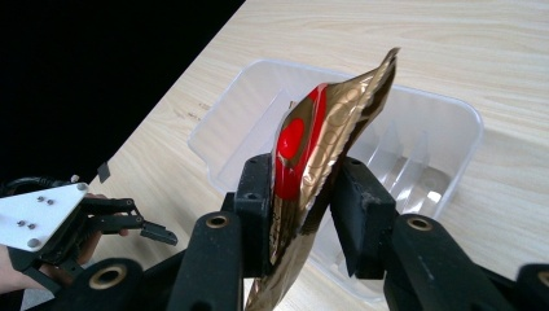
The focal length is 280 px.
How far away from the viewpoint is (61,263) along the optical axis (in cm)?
24.9

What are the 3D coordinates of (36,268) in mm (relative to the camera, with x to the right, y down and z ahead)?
(-206, 98, 242)

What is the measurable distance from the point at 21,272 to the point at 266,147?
0.257 metres

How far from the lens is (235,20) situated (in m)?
0.573

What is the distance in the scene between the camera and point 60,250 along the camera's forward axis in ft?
0.804

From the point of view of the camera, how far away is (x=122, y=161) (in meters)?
0.509

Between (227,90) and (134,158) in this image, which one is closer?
(227,90)

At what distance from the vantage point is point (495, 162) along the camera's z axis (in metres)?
0.239

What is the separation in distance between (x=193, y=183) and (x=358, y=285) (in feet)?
0.823

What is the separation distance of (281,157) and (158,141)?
439 mm

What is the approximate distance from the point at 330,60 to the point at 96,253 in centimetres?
44.3

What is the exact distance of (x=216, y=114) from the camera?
30.7 centimetres

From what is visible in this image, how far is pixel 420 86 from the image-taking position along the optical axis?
12.08 inches

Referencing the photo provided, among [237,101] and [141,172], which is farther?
[141,172]

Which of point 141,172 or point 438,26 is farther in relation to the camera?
point 141,172

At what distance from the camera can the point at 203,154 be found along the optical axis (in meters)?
0.310

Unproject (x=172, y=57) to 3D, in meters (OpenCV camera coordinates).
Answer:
(-0.246, -0.238, 0.683)

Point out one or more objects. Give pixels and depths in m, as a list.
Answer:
- pouch (324,136): 0.082 m
- tub (465,130): 0.192 m
